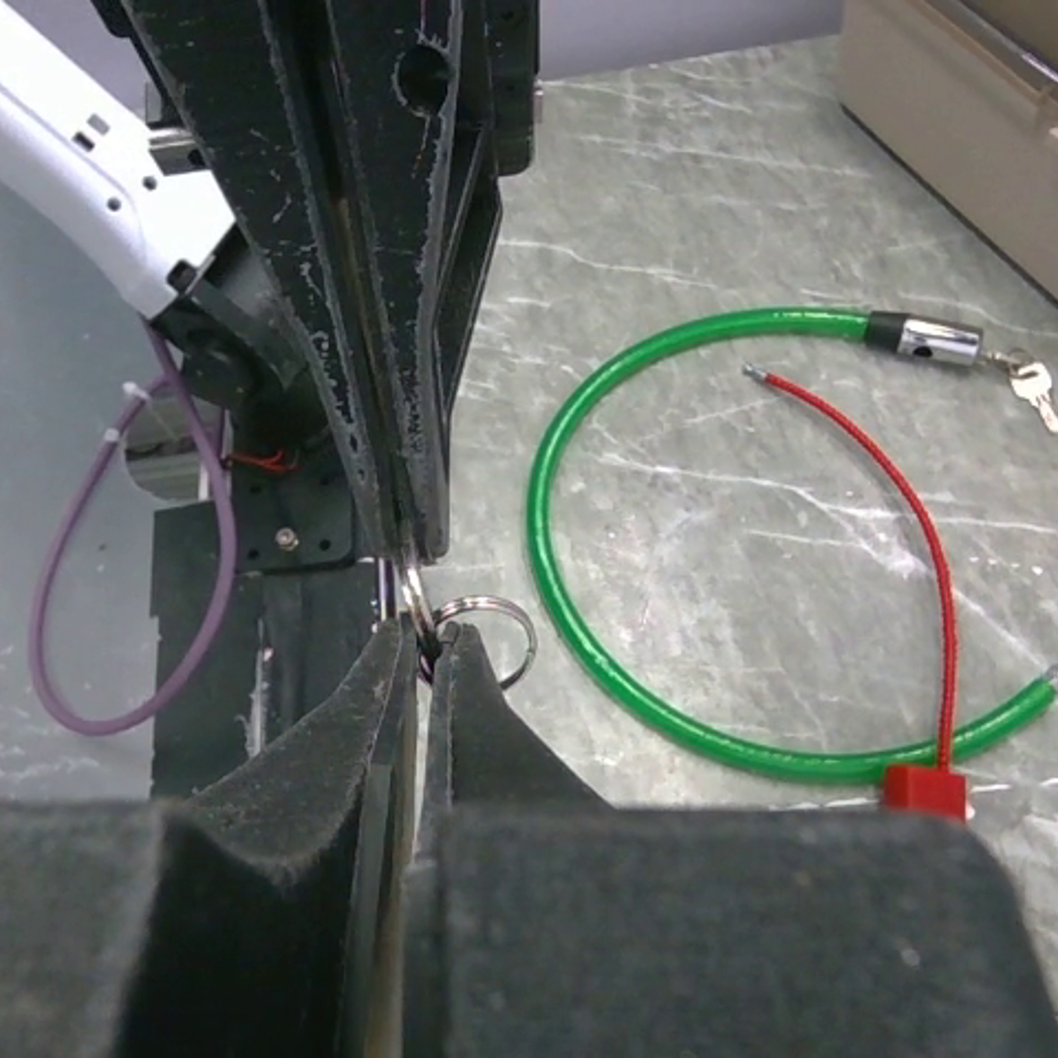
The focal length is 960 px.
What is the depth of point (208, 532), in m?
0.533
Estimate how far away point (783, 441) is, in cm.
52.0
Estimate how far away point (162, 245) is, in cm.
41.0
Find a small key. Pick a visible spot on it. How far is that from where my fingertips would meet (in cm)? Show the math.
Where the fingertips would meet: pixel (432, 645), depth ≈ 14.9 cm
Small key: pixel (1032, 384), depth ≈ 51.4 cm
Ahead = object depth − fingertip depth = 51.4 − 14.9 = 36.5 cm
Right of the fingertips ≈ 31.0 cm
Down from the fingertips ≈ -9.4 cm
Straight-line distance = √(ahead² + right² + down²) = √(36.5² + 31.0² + (-9.4)²) = 48.8 cm
